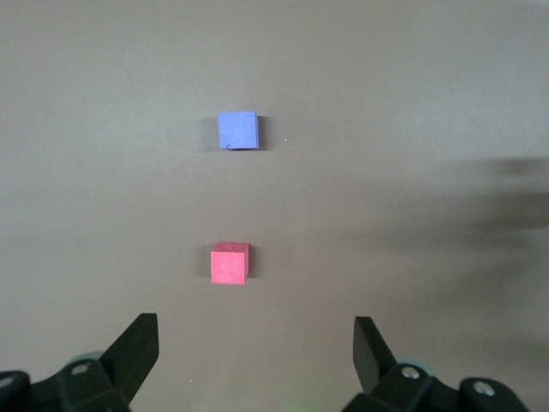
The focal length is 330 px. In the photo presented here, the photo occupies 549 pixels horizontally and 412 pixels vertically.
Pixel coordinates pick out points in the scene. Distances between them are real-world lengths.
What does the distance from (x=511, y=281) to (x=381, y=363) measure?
2.196 ft

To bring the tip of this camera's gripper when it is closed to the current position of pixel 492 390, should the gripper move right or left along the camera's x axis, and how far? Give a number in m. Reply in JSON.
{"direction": "right", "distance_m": 0.072}

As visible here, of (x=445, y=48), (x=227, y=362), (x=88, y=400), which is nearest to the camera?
(x=88, y=400)

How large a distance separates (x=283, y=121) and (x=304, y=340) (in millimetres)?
429

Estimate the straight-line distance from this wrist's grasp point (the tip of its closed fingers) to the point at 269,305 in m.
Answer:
0.508

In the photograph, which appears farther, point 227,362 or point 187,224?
point 227,362

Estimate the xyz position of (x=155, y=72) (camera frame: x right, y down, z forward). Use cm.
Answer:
(-21.8, -24.6, 59.3)

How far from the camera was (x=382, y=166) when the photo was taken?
606mm

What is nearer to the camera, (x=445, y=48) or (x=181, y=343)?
(x=445, y=48)

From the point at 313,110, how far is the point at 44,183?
529 millimetres

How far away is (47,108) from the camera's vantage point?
0.608 metres

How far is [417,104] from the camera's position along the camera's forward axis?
1.924 feet

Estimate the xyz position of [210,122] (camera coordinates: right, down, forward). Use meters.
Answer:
(-0.121, -0.159, 0.605)

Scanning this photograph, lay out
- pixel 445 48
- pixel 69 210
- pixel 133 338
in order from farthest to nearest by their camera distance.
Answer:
pixel 69 210
pixel 445 48
pixel 133 338

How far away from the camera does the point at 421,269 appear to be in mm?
634

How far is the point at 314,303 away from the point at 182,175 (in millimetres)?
354

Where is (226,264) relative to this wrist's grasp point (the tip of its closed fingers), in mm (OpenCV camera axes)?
(-78, 35, 423)

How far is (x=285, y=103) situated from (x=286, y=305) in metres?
0.383

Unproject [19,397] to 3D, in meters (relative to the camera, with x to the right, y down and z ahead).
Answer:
(-0.074, 0.054, 0.094)

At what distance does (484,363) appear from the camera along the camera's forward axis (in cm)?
66.1

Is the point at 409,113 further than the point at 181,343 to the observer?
No

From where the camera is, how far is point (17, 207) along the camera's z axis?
0.641 meters

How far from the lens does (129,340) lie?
124 millimetres

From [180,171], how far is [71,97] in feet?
0.781

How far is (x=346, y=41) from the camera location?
0.574 meters

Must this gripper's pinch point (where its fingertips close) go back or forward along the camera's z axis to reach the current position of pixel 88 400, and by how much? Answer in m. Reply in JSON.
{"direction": "back", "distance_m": 0.077}

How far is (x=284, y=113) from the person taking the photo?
0.598 metres
